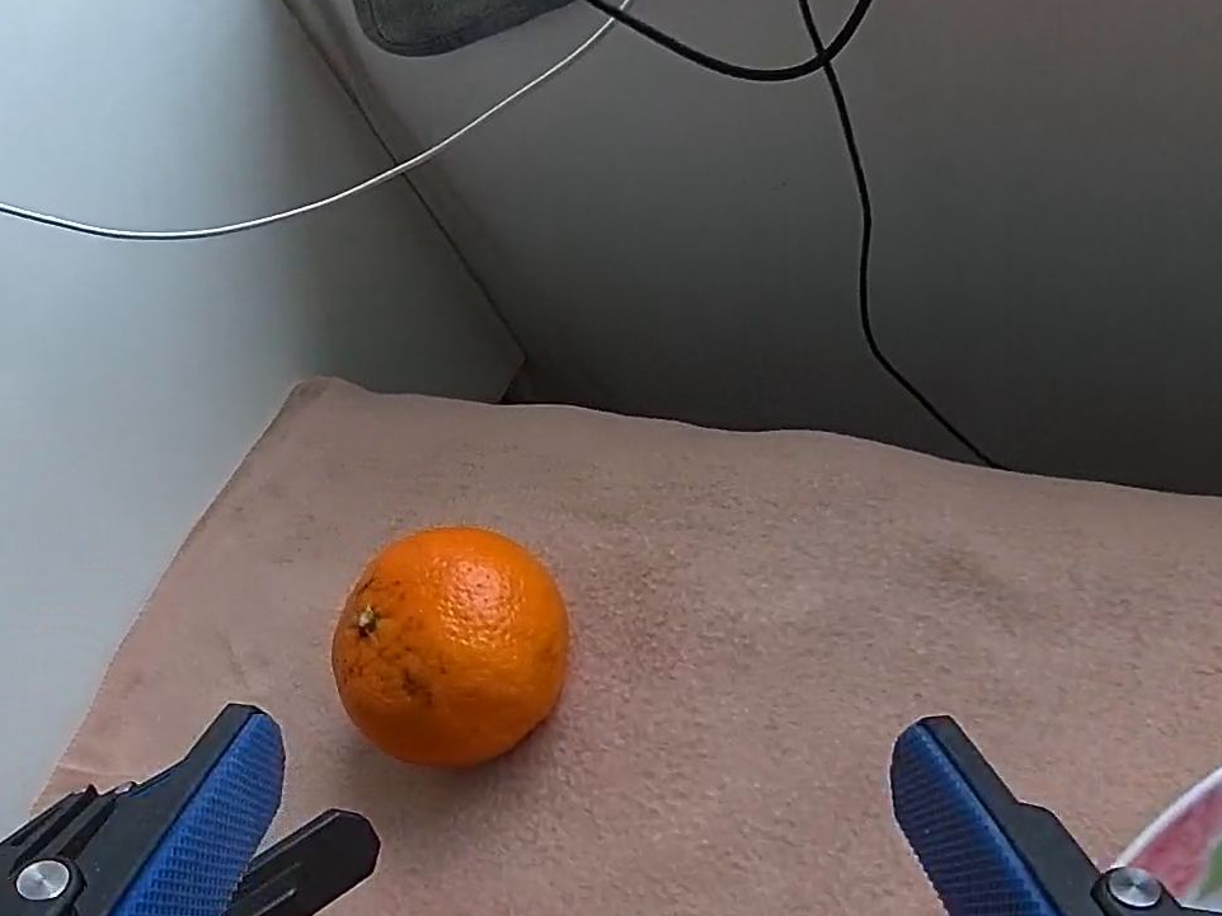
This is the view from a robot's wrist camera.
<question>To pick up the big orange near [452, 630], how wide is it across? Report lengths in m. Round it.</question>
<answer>About 0.07 m</answer>
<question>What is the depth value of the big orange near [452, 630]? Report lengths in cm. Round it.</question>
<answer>About 20 cm</answer>
